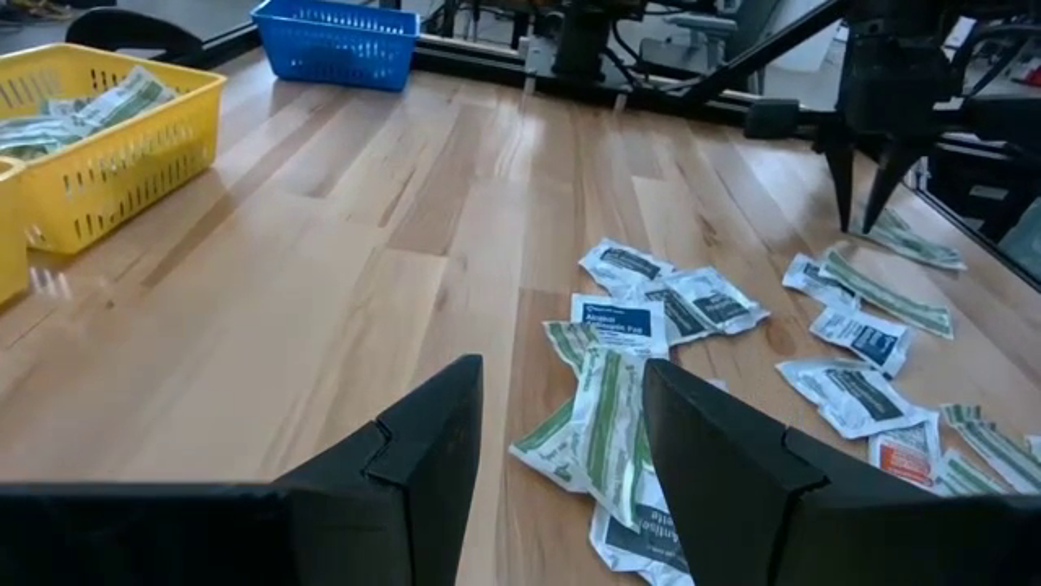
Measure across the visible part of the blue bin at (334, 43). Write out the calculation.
True size: about 14.1 cm
Opposite edges: (260, 35), (412, 51)
Apparent size = sqrt((412 - 260)^2 + (51 - 35)^2) = 153 px
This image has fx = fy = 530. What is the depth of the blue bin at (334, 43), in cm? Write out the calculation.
Depth = focal length * true size / apparent size = 530 * 14.1 / 153 = 48.8 cm
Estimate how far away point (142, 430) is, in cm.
19.6
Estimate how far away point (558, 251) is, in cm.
34.6
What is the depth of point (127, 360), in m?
0.220
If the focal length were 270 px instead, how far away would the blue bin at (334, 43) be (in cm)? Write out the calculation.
Depth = focal length * true size / apparent size = 270 * 14.1 / 153 = 24.9 cm
